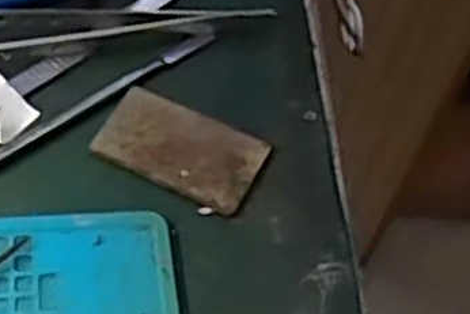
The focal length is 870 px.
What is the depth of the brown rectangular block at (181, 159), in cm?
32.7
